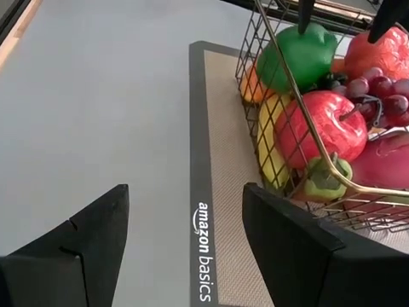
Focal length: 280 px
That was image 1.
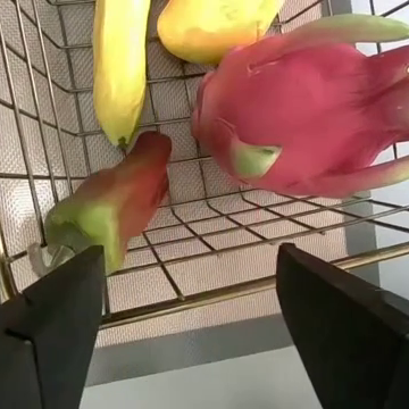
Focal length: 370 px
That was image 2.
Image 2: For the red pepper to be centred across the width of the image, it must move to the right.
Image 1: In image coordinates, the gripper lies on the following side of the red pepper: left.
